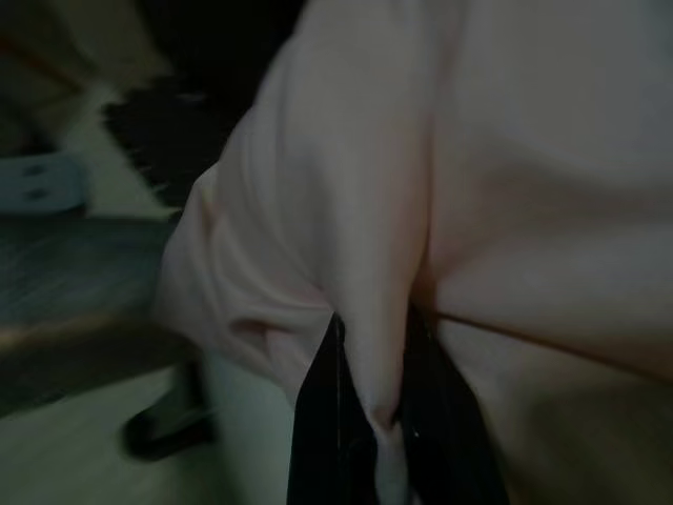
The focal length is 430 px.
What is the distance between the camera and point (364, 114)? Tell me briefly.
From where the picture was taken, point (364, 114) is about 10.1 centimetres away.
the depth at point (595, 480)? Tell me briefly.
The distance from the camera to point (595, 480) is 7.5 centimetres.
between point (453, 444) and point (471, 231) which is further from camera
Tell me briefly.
Comparing point (453, 444) with point (471, 231), the object at greater depth is point (471, 231).
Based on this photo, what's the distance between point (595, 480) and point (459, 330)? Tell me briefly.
The direct distance between point (595, 480) and point (459, 330) works out to 3.4 centimetres.
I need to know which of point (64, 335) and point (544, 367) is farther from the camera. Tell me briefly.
Of point (64, 335) and point (544, 367), the one with the larger depth is point (64, 335).
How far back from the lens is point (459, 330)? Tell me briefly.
The camera is separated from point (459, 330) by 8.3 centimetres.
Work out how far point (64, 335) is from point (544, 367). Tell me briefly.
The distance of point (64, 335) from point (544, 367) is about 19.9 centimetres.
